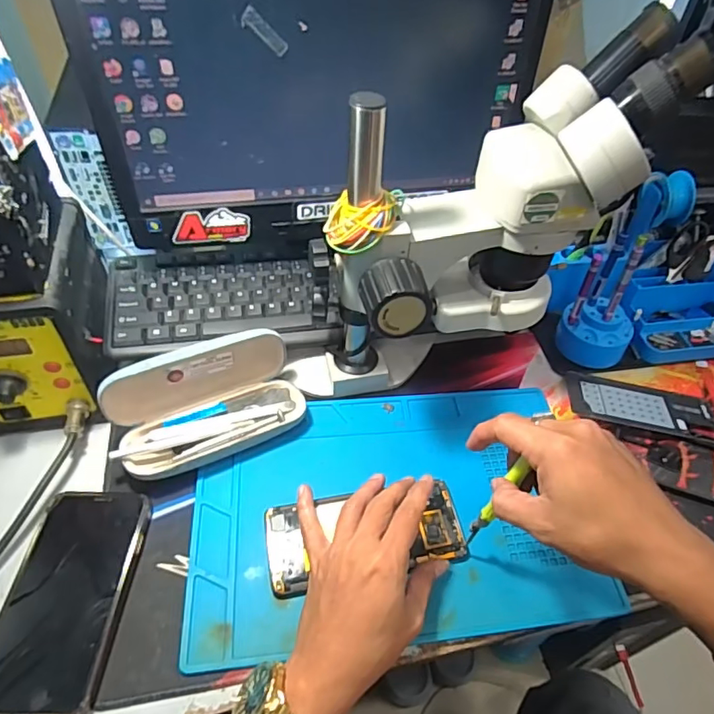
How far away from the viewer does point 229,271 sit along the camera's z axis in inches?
22.11

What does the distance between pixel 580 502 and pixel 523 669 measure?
2.898 ft

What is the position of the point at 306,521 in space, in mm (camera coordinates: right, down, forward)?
(-38, 129, 404)

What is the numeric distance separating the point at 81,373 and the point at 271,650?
27.3 centimetres

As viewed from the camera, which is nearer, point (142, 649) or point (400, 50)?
point (142, 649)

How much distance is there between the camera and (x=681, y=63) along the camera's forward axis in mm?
342

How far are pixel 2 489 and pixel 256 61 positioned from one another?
40.7 cm

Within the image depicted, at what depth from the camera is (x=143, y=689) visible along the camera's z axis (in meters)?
0.35

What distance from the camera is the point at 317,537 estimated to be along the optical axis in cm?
39.5

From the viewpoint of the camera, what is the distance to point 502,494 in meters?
0.33

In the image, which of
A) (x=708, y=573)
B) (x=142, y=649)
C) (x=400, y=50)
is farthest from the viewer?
(x=400, y=50)

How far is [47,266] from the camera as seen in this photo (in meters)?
0.43

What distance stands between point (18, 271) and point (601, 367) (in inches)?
21.07

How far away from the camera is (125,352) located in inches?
19.53

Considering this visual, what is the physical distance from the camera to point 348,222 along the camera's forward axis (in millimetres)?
405

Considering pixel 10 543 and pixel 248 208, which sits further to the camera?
pixel 248 208

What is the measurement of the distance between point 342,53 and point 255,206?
0.15 meters

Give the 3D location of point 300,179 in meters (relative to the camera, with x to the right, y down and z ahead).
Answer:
(-0.051, -0.164, 0.513)

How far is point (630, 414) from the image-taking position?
506 mm

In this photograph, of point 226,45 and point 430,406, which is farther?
point 430,406

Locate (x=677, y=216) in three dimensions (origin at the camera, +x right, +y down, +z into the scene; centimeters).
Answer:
(33.1, -14.4, 53.4)

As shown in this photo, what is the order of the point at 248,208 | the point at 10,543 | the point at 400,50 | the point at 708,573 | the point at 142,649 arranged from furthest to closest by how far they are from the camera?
the point at 248,208 → the point at 400,50 → the point at 10,543 → the point at 142,649 → the point at 708,573

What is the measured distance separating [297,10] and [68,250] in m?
0.26
